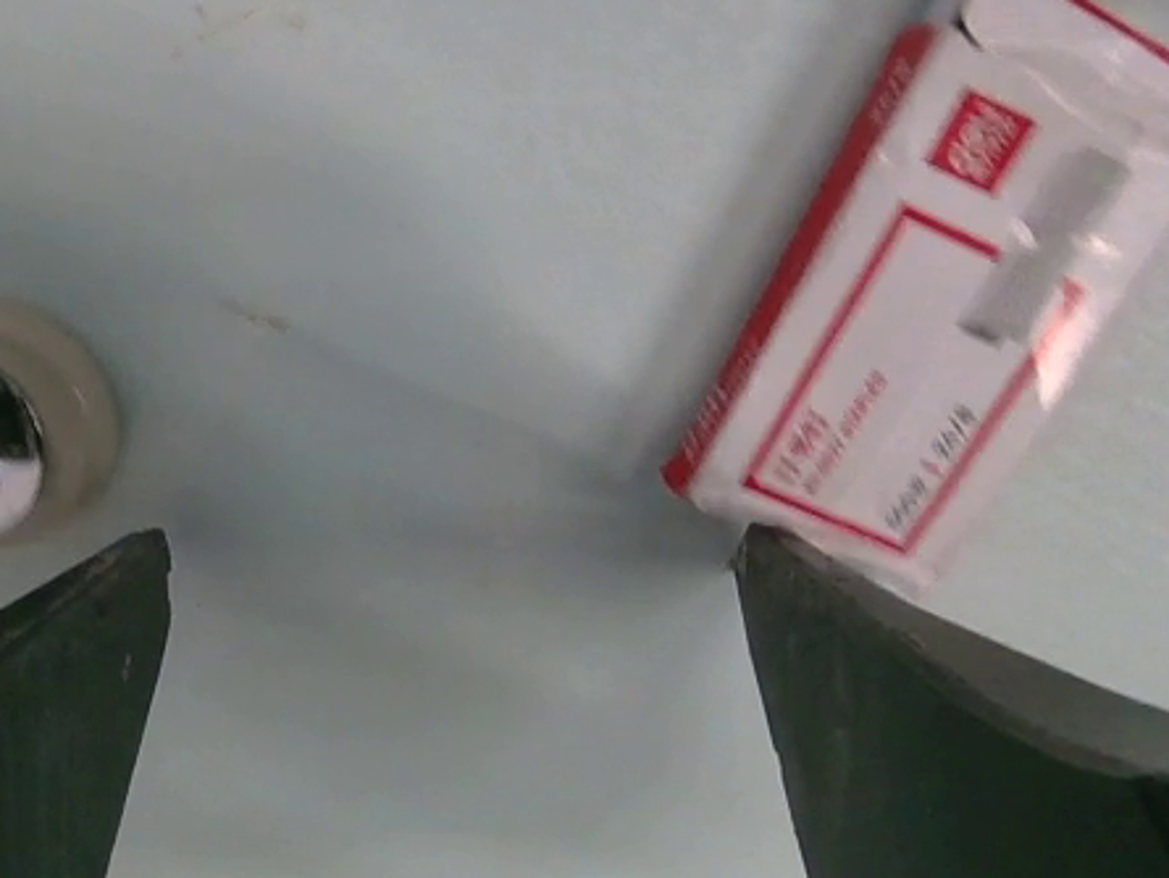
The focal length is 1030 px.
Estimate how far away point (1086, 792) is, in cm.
6.5
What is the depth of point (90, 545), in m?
0.116
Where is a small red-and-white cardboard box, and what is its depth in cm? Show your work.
Location: (1028, 143)
Edges: (793, 530), (1108, 11)
Size in the image = √((1108 − 793)² + (530 − 11)²) = 607 px
True size ≈ 7.3 cm
Distance = focal length × true size / size in the image = 1030 × 7.3 / 607 = 12.4 cm
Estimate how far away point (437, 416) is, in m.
0.146
